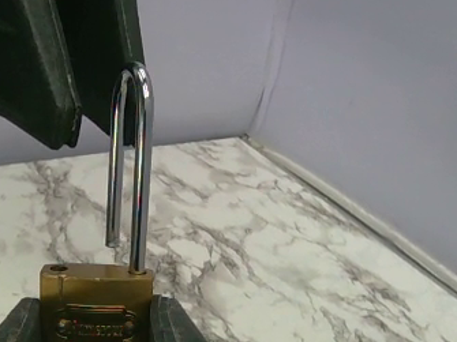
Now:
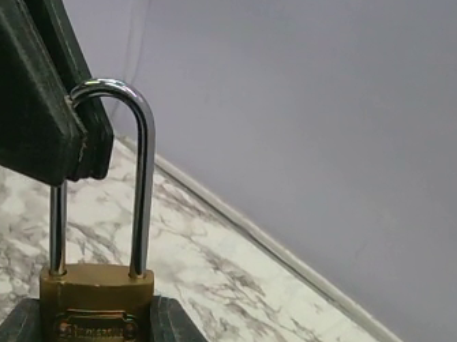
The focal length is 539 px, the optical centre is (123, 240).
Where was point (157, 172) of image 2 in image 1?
[294, 180]
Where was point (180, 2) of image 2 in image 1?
[324, 3]
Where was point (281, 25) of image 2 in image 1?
[437, 15]
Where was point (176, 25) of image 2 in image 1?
[319, 27]
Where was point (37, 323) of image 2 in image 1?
on the gripper
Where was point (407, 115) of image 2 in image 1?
out of view
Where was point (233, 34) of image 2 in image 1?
[382, 31]
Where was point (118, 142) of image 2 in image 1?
[255, 151]
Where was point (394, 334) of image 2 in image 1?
out of view
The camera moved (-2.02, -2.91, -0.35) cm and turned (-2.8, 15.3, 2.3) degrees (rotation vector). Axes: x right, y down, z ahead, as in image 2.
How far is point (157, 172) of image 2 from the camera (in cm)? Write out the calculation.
In image 1: (294, 180)
Lens distortion: small
Corrected for the turn = (294, 180) rotated by (2.8, -15.3, -2.3) degrees = (142, 153)
Parallax in y = 153 - 172 = -19 px
Pixels from centre = 153 - 240 = -87 px
Depth = (focal length * move down - pixels from centre * move ahead) / parallax = (539 * (-2.91) - (-87) * (-0.35)) / (-19) = (-1568.49 - 30.45) / (-19) = -1598.94 / (-19) = 84.2 cm
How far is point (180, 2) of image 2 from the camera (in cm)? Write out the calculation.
In image 1: (324, 3)
Lens distortion: small
Corrected for the turn = (324, 3) rotated by (2.8, -15.3, -2.3) degrees = (165, -19)
Parallax in y = -19 - 2 = -21 px
Pixels from centre = -19 - 240 = -259 px
Depth = (focal length * move down - pixels from centre * move ahead) / parallax = (539 * (-2.91) - (-259) * (-0.35)) / (-21) = (-1568.49 - 90.65) / (-21) = -1659.14 / (-21) = 79.0 cm
